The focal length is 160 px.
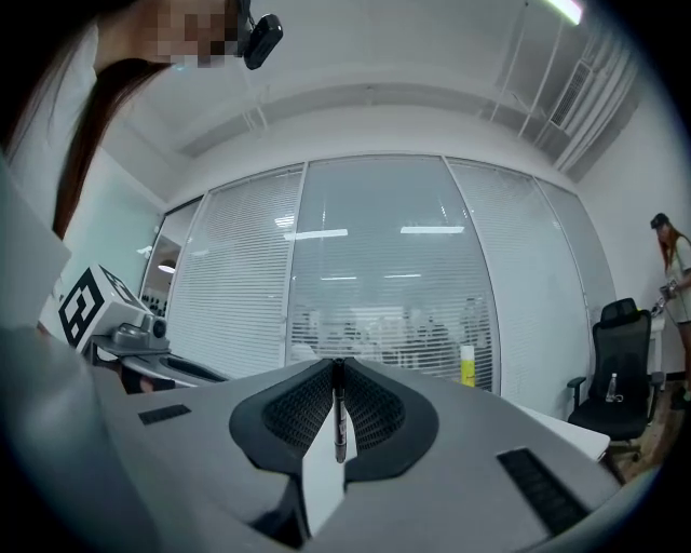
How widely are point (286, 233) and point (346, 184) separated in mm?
511

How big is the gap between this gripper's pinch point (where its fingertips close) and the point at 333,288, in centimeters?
68.4

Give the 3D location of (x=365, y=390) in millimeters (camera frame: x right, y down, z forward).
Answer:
(11, 63, 79)

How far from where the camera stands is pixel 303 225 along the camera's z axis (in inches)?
36.71

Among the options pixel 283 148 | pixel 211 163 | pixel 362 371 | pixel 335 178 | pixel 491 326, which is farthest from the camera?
pixel 211 163

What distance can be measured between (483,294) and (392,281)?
1.575 feet

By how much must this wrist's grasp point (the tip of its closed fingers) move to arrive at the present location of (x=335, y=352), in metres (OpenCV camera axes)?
(-0.039, 0.290, 0.586)

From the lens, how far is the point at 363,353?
677mm

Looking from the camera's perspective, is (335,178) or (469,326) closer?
(469,326)

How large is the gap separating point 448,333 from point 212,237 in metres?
1.646

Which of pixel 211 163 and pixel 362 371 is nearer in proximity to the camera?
pixel 362 371

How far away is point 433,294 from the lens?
0.716 metres

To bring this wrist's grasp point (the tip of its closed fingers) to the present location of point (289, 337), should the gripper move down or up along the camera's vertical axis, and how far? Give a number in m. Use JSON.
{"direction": "down", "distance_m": 0.242}

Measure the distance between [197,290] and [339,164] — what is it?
1369 millimetres

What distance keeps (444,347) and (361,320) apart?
15.84 inches

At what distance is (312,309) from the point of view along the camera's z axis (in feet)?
2.523

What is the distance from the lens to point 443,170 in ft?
3.143

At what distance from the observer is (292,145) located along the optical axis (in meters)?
1.220

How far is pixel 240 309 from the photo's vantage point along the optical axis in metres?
0.817

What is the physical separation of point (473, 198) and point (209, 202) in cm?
214.7

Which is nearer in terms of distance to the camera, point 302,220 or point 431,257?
point 431,257

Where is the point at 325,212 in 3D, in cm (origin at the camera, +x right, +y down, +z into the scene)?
(-12.1, -38.8, 94.2)

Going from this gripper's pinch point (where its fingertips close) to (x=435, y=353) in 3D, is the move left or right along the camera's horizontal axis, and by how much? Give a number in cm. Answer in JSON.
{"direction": "right", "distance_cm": 40.9}

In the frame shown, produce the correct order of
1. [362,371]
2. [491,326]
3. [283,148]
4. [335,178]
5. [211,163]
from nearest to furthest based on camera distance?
[362,371], [491,326], [335,178], [283,148], [211,163]

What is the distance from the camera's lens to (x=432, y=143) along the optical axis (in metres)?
1.054

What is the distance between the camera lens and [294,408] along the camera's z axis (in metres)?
0.065

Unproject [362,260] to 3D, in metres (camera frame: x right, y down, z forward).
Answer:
(0.084, -0.079, 0.814)
